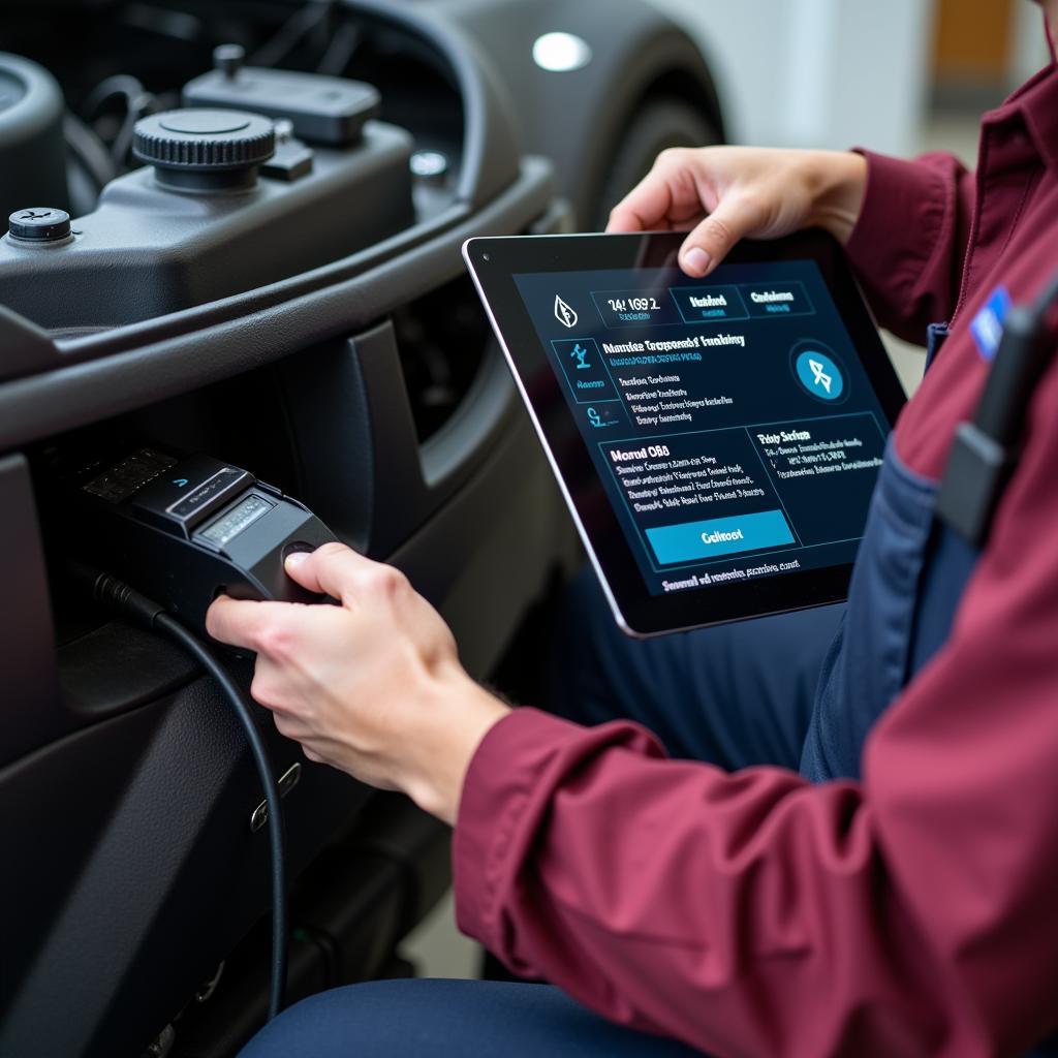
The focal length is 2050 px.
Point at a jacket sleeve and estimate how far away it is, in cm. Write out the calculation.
Position in the image: (913, 239)
Opposite edges: (905, 337), (924, 155)
Span in pixels = √((924 − 905)² + (337 − 155)²) = 183 px
Real span ≈ 13.6 cm
Distance from the camera = focal length × real span / span in pixels = 2050 × 13.6 / 183 = 152.3 cm
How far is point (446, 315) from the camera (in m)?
1.754
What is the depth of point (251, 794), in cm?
127.7
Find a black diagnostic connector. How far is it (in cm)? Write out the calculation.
Position in the image: (187, 529)
Opposite edges: (56, 497), (332, 539)
Span in pixels = √((332 − 56)² + (539 − 497)²) = 279 px
Real span ≈ 16.6 cm
Distance from the camera = focal length × real span / span in pixels = 2050 × 16.6 / 279 = 122.0 cm
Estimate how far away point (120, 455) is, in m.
1.277
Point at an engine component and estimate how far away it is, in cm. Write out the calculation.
Position in the image: (288, 97)
Opposite edges: (194, 79), (372, 117)
Span in pixels = √((372 − 194)² + (117 − 79)²) = 182 px
Real span ≈ 13.5 cm
Distance from the camera = focal length × real span / span in pixels = 2050 × 13.5 / 182 = 152.1 cm
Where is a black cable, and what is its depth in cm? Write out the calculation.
Position in the image: (257, 747)
Opposite edges: (112, 576), (279, 1010)
Span in pixels = √((279 − 112)² + (1010 − 576)²) = 465 px
Real span ≈ 28.2 cm
Distance from the camera = focal length × real span / span in pixels = 2050 × 28.2 / 465 = 124.3 cm
